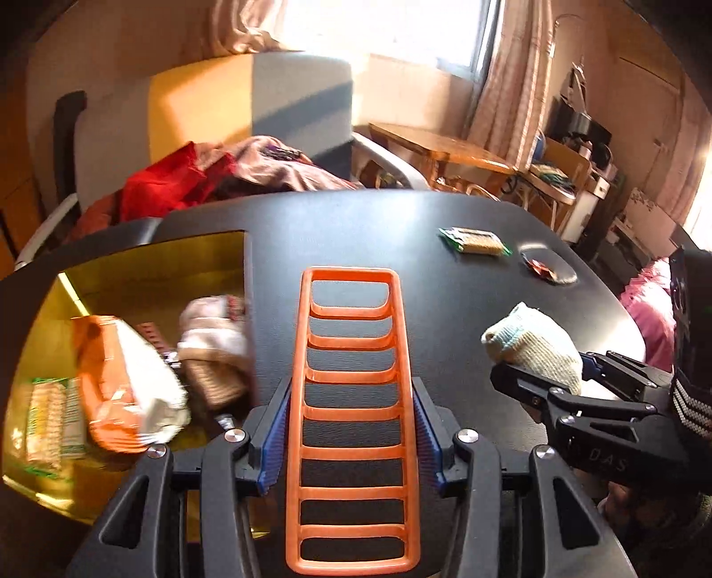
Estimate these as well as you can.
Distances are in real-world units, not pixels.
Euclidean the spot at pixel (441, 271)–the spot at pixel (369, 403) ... 21.3 cm
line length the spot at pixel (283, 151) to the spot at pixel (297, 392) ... 73.5 cm
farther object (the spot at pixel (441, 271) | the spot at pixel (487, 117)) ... The spot at pixel (487, 117)
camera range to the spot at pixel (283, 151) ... 64.6 cm
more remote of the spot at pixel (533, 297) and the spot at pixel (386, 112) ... The spot at pixel (386, 112)
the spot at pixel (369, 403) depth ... 21.3 cm
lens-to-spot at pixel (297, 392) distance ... 10.6 cm
